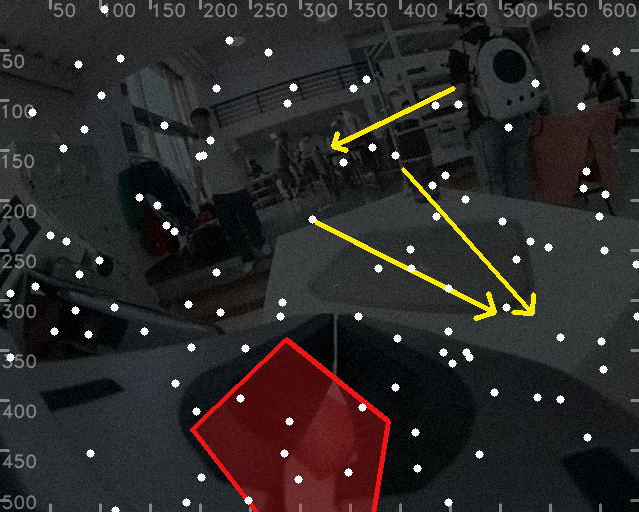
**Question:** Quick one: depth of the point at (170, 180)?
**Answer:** approx. 9.5 feet

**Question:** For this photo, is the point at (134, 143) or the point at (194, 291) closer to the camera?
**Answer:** the point at (194, 291)

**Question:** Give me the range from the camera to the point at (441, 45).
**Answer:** approx. 5.8 feet

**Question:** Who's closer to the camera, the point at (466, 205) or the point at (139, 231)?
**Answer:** the point at (466, 205)

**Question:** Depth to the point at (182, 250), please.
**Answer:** approx. 9.7 feet

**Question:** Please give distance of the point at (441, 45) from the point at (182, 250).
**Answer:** approx. 13.1 feet

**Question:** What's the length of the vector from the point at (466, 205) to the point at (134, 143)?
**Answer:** approx. 13.6 feet

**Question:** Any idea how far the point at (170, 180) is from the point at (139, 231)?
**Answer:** approx. 2.6 feet

